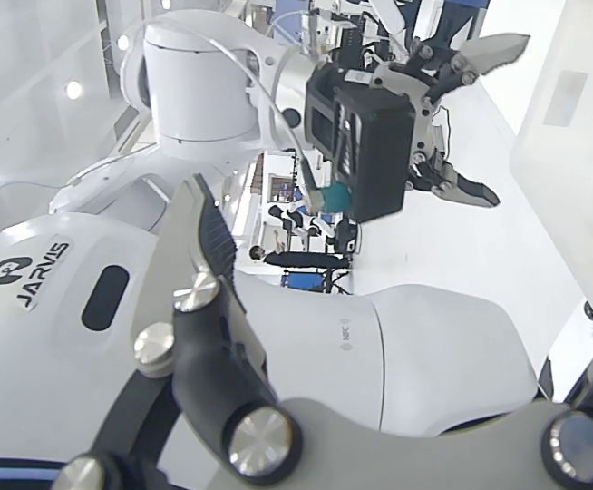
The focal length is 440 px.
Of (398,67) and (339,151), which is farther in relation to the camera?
(398,67)

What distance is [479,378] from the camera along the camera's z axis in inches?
18.95

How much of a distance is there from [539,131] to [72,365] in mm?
449

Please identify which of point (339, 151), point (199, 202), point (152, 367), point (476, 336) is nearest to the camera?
point (152, 367)

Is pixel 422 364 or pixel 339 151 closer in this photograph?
pixel 339 151

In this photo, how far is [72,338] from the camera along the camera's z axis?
40.7cm

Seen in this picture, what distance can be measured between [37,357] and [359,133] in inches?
12.35

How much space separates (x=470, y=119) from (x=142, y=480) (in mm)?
2349

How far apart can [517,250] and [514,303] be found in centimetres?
20.6

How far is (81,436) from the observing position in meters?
0.379

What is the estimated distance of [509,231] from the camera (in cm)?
170.9

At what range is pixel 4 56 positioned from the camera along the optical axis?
450.1cm

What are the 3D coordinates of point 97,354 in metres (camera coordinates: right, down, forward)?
(-0.152, 0.084, 0.410)

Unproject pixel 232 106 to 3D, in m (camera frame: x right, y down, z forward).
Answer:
(-0.046, -0.101, 0.329)

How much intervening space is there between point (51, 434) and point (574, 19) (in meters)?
0.518

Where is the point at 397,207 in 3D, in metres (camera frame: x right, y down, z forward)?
(0.057, -0.020, 0.240)

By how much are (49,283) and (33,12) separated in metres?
5.396

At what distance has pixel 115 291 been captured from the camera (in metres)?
0.455

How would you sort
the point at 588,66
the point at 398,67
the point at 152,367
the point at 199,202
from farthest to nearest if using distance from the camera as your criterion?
the point at 588,66 → the point at 398,67 → the point at 199,202 → the point at 152,367

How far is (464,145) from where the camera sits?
2.198 m

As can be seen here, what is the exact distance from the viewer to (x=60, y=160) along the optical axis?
5495 millimetres

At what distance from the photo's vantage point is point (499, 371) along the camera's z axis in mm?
494
